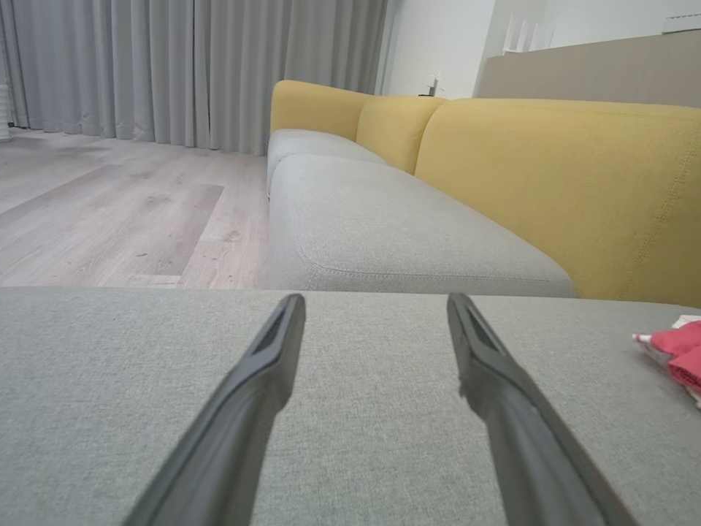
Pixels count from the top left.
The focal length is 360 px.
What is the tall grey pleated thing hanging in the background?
A curtain
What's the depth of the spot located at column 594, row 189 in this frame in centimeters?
69.4 cm
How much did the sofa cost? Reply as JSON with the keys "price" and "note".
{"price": null, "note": "The photo doesn't show what the sofa cost."}
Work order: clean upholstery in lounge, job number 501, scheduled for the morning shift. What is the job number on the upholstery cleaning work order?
The job number is 501.
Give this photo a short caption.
Gripper over a two-tone couch
